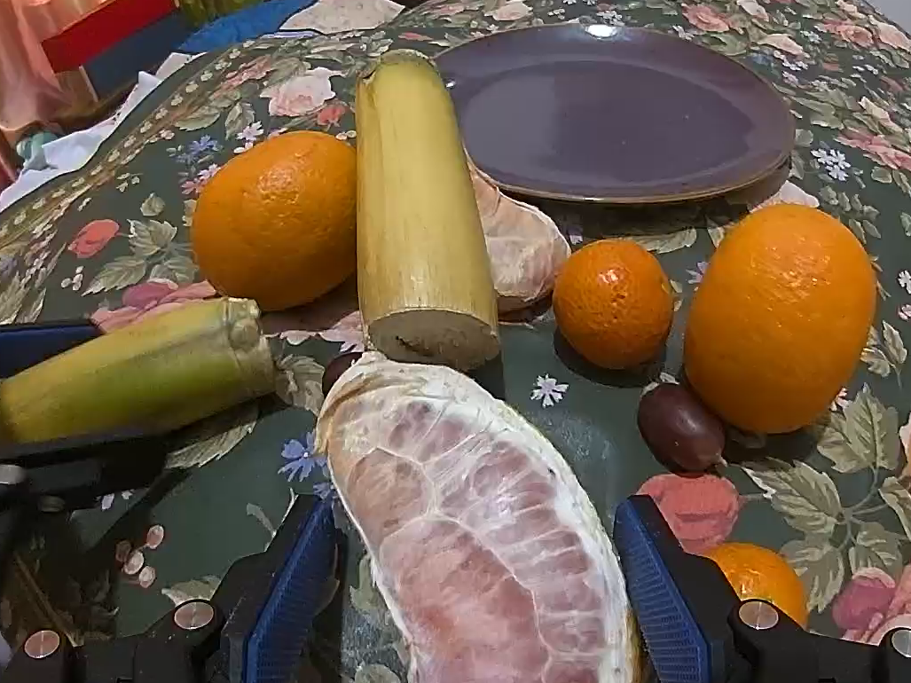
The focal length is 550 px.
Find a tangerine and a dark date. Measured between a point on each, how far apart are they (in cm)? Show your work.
Tangerine: at (613, 300), depth: about 14.3 cm
Dark date: at (678, 424), depth: about 13.6 cm
Gap in the image plane: about 3.7 cm
Depth gap = 14.3 - 13.6 = 0.7 cm
Straight-line distance = sqrt(gap in the image plane^2 + depth gap^2) = sqrt(3.7^2 + 0.7^2) = 3.8 cm
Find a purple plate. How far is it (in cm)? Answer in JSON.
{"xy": [616, 115], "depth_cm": 24.6}
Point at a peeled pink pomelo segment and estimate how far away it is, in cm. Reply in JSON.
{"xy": [493, 585], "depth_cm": 10.2}
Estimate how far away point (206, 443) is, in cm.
14.8
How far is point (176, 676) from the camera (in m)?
0.059
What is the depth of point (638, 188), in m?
0.191
